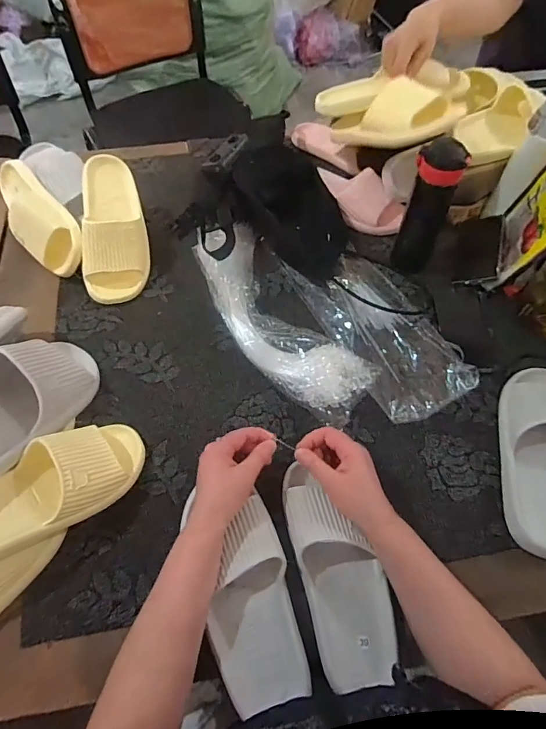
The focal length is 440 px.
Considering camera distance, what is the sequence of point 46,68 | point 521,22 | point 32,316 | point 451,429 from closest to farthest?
point 451,429 → point 32,316 → point 521,22 → point 46,68

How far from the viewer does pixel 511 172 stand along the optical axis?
0.76m

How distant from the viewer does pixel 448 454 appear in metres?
0.60

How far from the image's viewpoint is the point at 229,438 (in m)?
0.51

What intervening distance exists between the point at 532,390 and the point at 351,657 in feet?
1.39

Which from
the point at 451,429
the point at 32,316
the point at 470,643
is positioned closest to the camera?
the point at 470,643

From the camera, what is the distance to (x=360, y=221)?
32.28 inches

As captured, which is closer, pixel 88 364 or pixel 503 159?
pixel 88 364

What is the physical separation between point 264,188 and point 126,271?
27.6cm

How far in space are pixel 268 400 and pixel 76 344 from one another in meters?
0.31

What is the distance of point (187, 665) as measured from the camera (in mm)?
425

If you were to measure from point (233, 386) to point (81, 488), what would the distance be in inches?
9.73

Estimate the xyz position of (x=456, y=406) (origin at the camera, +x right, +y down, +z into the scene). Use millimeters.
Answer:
(265, 61, 633)

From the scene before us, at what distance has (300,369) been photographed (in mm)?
628

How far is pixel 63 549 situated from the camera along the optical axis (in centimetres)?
52.8

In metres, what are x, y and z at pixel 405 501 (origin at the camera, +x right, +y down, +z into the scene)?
(0.172, 0.178, 0.572)

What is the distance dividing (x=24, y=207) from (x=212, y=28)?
1.43m

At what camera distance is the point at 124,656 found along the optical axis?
41.8cm

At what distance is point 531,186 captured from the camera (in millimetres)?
739

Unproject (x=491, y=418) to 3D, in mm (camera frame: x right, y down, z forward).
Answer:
(309, 76, 623)

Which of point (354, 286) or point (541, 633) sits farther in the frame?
point (541, 633)

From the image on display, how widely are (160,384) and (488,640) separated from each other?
506mm

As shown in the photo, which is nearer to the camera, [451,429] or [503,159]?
[451,429]
